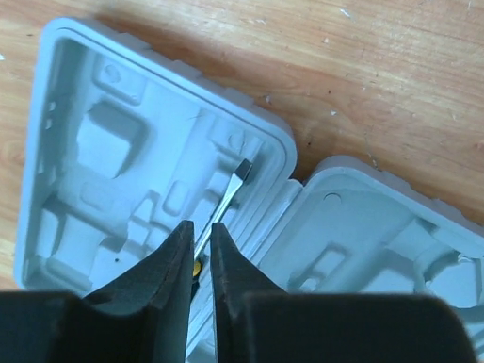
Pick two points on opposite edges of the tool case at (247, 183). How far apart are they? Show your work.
Physical span ≈ 21.1 cm
Edges: (26, 150), (461, 215)
Apparent span = √((461 − 26)² + (215 − 150)²) = 440 px
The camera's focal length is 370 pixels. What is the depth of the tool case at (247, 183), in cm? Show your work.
Depth = focal length × physical span / apparent span = 370 × 21.1 / 440 = 17.7 cm
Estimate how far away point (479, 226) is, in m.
0.161
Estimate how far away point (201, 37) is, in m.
0.160
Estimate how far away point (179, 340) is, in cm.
10.3
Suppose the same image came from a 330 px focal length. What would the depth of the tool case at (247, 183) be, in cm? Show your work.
Depth = focal length × physical span / apparent span = 330 × 21.1 / 440 = 15.8 cm
